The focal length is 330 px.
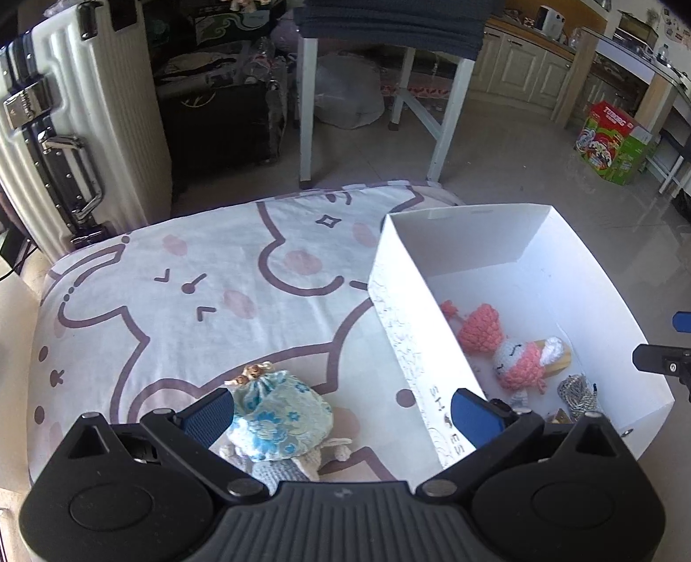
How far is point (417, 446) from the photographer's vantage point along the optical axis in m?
0.271

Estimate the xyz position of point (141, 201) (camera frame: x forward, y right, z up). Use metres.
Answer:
(0.397, -0.291, 0.119)

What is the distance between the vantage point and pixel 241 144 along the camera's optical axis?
2.218ft

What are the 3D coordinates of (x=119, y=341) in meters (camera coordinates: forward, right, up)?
(0.293, -0.248, -0.062)

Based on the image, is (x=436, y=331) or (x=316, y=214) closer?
(x=436, y=331)

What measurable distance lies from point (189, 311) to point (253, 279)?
80 millimetres

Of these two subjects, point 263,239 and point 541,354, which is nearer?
point 541,354

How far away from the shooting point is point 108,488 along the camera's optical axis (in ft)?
0.145

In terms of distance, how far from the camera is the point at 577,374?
1.067 ft

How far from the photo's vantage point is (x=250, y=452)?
222 mm

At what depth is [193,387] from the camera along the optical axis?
278 mm

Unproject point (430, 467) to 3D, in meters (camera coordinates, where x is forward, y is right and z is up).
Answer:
(0.259, 0.079, -0.170)

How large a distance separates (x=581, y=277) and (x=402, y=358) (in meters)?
0.250

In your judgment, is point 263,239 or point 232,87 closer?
point 263,239

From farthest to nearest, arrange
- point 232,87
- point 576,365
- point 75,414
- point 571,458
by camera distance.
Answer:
1. point 232,87
2. point 576,365
3. point 75,414
4. point 571,458

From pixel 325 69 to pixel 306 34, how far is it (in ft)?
1.238

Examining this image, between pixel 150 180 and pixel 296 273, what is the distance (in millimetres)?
307

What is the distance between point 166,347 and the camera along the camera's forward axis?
298 millimetres

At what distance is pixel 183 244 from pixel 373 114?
693 mm

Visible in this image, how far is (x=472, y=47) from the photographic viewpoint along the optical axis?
0.457m

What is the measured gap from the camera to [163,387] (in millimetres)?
271

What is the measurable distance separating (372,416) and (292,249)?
21.7 centimetres

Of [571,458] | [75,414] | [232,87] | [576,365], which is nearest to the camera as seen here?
[571,458]
